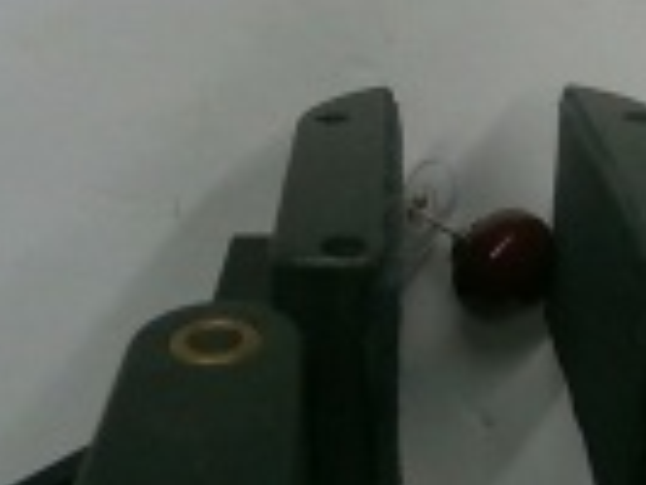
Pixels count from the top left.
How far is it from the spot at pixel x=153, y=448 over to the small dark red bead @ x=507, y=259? 1.9 inches
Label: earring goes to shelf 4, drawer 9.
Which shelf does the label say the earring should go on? Shelf 4.
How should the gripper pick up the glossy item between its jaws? Close gently so it doesn't slip.
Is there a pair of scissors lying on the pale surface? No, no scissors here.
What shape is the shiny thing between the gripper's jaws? It is round, like a little ball.
